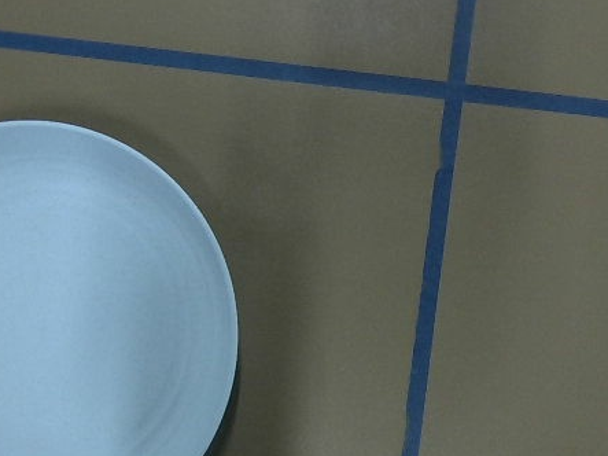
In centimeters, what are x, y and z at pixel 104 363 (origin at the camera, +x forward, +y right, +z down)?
(35.4, -11.0, 7.5)

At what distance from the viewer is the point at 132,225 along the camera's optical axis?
1.158ft

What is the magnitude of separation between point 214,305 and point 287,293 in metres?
0.04

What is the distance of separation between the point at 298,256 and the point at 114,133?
0.13m

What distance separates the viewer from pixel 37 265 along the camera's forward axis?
0.36 m

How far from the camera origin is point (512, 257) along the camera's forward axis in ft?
1.15

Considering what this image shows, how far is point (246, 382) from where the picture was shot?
357 millimetres

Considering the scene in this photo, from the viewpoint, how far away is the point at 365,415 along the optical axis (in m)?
0.35

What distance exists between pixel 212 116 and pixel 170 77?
1.29 inches

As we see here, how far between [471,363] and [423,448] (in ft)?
0.18

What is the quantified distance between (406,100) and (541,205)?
0.10 meters

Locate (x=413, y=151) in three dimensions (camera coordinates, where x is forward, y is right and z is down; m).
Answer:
(0.355, 0.062, -0.043)

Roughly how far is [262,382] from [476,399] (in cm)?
11.9

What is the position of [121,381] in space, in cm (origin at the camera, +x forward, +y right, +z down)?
(35.2, -10.1, 8.5)

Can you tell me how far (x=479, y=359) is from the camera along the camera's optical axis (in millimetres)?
348

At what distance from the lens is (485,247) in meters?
0.35

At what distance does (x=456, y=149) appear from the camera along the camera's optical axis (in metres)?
0.35

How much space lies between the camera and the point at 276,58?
0.36m
